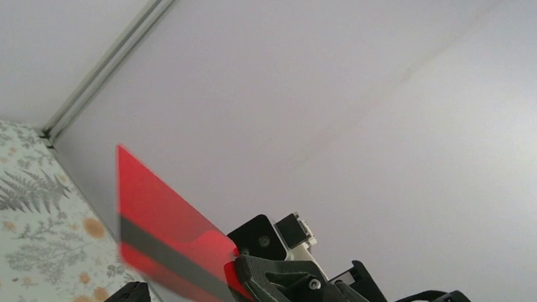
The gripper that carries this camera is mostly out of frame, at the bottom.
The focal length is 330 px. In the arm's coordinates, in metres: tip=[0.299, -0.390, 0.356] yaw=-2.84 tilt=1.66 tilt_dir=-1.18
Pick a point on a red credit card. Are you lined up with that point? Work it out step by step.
Red credit card: pixel (177, 249)
Going straight down, the gripper lands: below the image
Offset right in the image ~ -0.018 m
Offset up in the image ~ 0.019 m
Image right, in the arm's axes = (cos(yaw), sin(yaw)) = (cos(-2.84), sin(-2.84)) = (-0.955, -0.297)
Image up, in the arm's axes = (-sin(yaw), cos(yaw)) = (0.297, -0.955)
Move = offset right * image right + offset up * image up = -0.018 * (-0.955, -0.297) + 0.019 * (0.297, -0.955) = (0.023, -0.013) m
Target = tip + move = (0.299, -0.390) + (0.023, -0.013) = (0.322, -0.403) m
Distance to move = sqrt(0.023**2 + (-0.013)**2) = 0.026 m
Lined up (within 0.02 m)? 0.026 >= 0.02, so no
